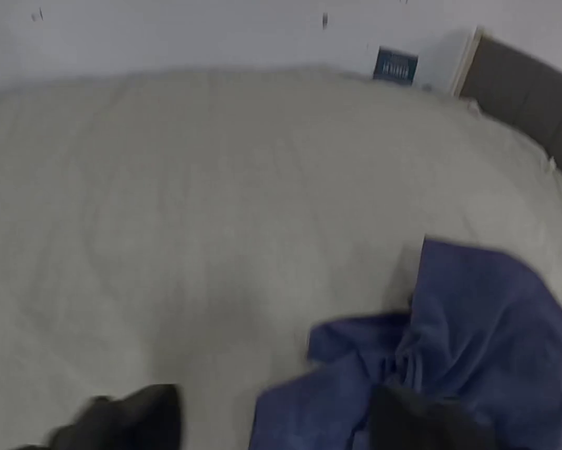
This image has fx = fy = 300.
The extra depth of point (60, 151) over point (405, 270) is 8.9 cm.
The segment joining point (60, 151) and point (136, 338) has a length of 36.8 cm.
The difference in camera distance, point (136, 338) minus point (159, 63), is -64.6 cm.
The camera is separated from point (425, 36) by 90.9 cm.
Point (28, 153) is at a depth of 37.8 cm.
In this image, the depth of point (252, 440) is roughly 16.1 cm.
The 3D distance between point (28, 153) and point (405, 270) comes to 59.6 cm.
